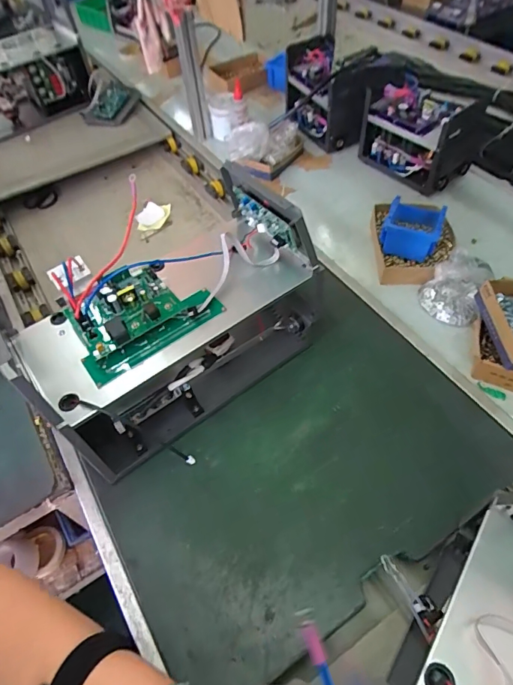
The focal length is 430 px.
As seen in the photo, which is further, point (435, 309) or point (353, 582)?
point (435, 309)

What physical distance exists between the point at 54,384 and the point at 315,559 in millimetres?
464

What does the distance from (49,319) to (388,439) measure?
1.842 feet

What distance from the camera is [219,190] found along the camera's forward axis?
118.5cm

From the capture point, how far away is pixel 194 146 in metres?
1.318

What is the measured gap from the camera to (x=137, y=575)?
61.3cm

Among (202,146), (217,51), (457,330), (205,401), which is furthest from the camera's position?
(217,51)

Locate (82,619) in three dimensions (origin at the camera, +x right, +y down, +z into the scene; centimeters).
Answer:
(-12.8, 20.4, 31.7)

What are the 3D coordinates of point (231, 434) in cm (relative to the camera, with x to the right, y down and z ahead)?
(-4.2, 15.3, 71.6)

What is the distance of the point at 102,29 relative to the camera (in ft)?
5.564

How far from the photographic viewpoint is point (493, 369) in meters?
0.724

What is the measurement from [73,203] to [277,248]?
2.844ft

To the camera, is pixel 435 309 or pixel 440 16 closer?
pixel 435 309

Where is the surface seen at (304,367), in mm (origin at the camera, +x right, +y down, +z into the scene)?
(87, 45, 778)

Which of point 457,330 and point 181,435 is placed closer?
point 181,435

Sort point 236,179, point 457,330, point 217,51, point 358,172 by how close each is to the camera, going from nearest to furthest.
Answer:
point 236,179 → point 457,330 → point 358,172 → point 217,51

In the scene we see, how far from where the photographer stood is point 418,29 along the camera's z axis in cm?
180.1

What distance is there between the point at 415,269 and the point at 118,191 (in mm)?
910

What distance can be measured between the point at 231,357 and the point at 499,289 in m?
0.504

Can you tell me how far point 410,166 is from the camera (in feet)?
3.631

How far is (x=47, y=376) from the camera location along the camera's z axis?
2.153ft

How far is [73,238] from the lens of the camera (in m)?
1.303

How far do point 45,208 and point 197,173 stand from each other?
456 millimetres
